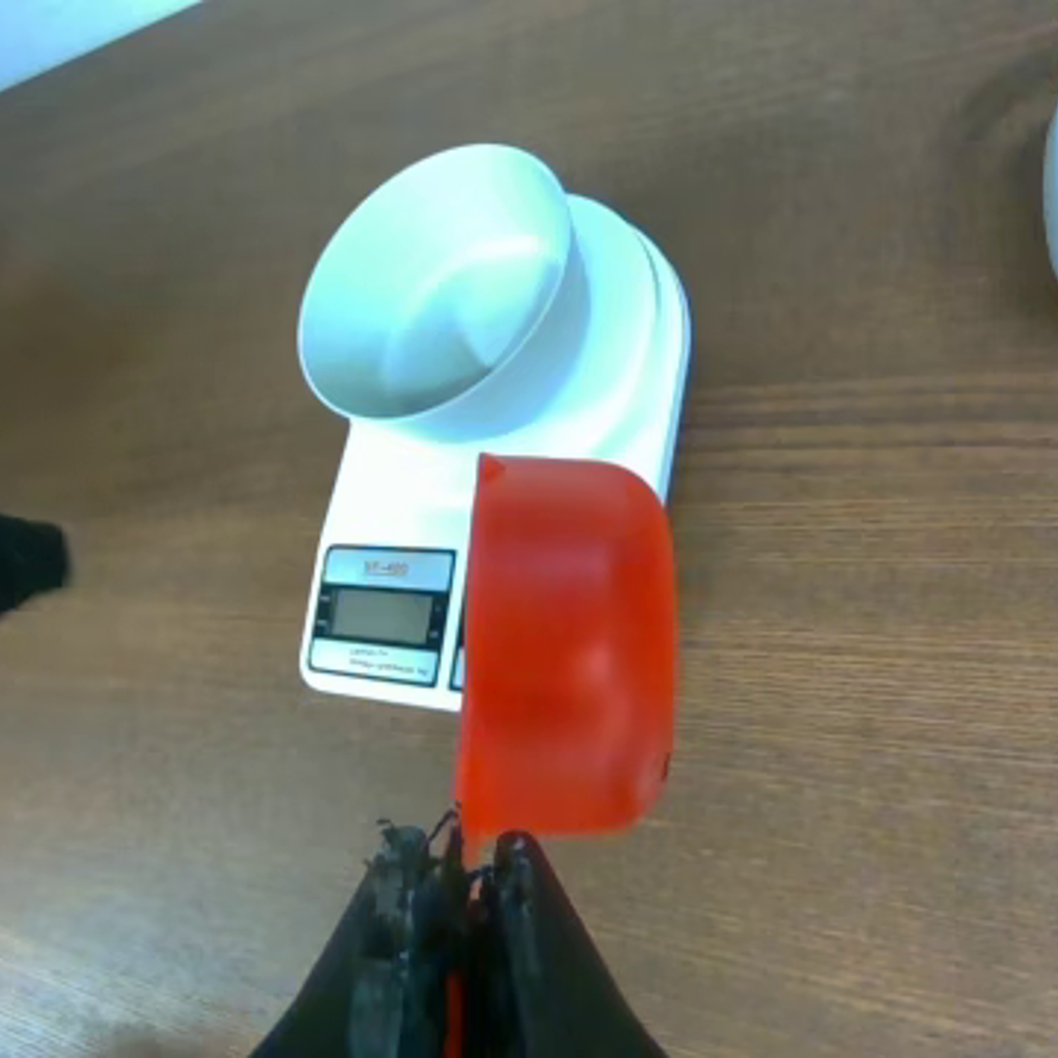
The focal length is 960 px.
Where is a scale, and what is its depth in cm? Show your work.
Location: (383, 627)
Edge pixels: (303, 671), (680, 284)
Apparent size = √((680 - 303)² + (671 - 284)²) = 540 px
Physical size ≈ 22.4 cm
Distance = focal length × physical size / apparent size = 960 × 22.4 / 540 = 39.8 cm
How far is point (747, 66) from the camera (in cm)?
43.2
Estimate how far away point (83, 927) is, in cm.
44.4
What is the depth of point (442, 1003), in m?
0.074
